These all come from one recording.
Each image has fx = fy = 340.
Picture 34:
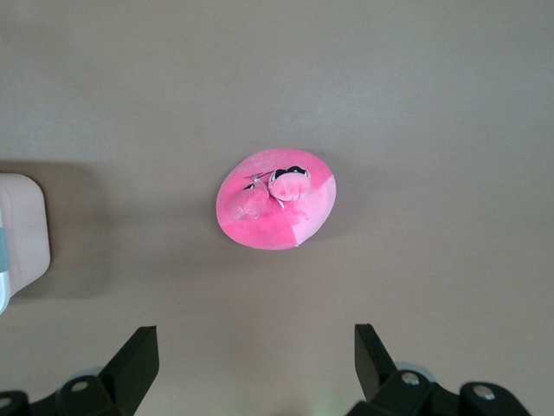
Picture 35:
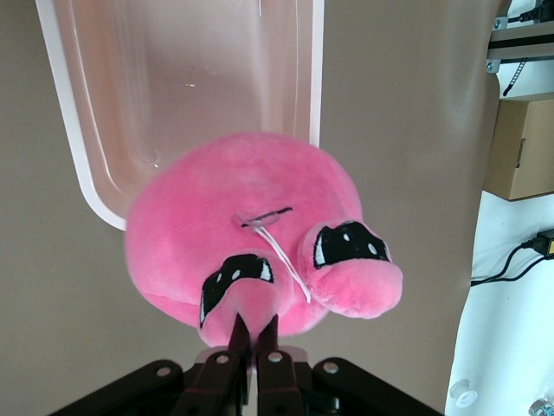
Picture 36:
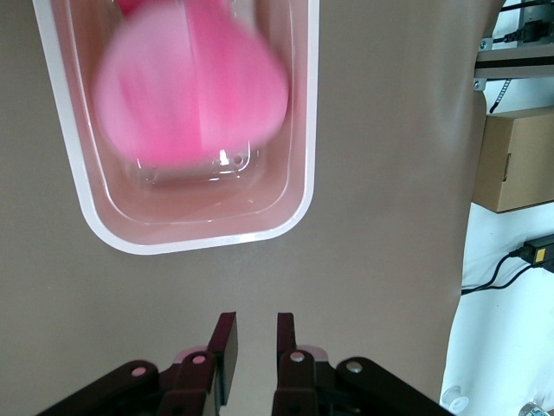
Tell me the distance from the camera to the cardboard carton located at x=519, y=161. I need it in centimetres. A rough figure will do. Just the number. 57
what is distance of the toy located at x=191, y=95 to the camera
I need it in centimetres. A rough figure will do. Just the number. 32
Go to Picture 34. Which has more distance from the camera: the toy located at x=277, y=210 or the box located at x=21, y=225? box
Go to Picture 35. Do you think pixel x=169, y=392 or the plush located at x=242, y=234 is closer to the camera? pixel x=169, y=392
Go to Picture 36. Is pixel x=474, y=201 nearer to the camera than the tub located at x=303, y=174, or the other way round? tub located at x=303, y=174
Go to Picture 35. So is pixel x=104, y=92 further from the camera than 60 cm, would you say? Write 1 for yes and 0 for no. 0
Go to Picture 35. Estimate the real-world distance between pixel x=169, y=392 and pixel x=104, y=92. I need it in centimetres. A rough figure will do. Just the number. 35
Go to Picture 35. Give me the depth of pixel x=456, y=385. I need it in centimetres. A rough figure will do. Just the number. 82
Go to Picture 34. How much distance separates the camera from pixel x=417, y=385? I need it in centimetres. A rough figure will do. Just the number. 10
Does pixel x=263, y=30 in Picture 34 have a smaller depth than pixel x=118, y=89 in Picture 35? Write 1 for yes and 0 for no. 0
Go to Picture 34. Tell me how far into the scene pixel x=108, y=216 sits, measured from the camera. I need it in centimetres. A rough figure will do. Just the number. 61
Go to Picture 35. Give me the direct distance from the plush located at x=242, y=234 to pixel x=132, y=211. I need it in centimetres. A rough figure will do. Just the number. 8
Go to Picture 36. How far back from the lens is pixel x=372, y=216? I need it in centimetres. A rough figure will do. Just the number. 59
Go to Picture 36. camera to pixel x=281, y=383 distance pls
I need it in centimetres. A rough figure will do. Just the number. 10
